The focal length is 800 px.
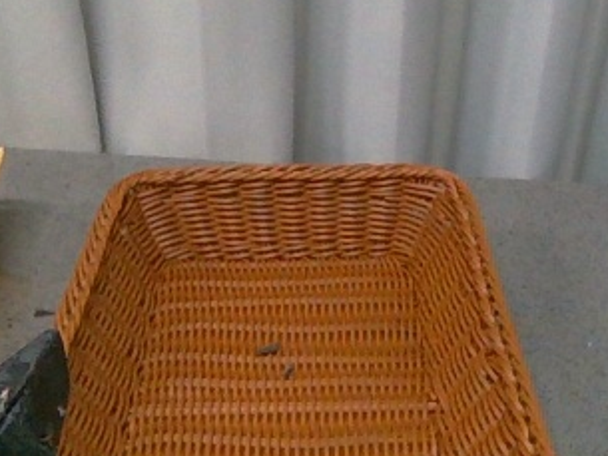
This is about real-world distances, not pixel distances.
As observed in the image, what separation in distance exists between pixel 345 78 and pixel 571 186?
0.215m

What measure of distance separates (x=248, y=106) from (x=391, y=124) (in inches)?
4.78

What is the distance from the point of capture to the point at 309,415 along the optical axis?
442 millimetres

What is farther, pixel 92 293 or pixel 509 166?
pixel 509 166

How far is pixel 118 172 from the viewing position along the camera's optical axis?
2.236ft

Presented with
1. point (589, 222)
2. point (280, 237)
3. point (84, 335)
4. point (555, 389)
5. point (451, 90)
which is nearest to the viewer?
point (84, 335)

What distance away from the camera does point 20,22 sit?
62.0 centimetres

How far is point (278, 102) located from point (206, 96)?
0.060m

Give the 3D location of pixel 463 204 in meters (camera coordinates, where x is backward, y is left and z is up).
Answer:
(-0.512, -0.103, 0.016)

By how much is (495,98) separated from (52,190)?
379mm

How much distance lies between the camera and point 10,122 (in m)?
0.688

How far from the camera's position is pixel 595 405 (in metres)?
0.466

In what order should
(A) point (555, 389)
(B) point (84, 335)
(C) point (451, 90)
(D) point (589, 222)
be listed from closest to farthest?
(B) point (84, 335)
(A) point (555, 389)
(D) point (589, 222)
(C) point (451, 90)

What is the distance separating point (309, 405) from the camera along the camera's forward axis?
44.7 centimetres

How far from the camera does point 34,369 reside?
8.9 centimetres

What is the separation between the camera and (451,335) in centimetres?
45.9

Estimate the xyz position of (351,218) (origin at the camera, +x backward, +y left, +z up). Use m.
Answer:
(-0.555, -0.034, 0.007)

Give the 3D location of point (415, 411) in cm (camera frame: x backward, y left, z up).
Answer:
(-44.3, -6.1, -10.0)

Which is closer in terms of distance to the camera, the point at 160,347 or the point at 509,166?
the point at 160,347

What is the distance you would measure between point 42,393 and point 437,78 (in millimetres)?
616

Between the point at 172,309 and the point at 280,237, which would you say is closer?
the point at 172,309

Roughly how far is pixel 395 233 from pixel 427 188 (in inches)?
1.60

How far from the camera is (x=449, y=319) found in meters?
0.469
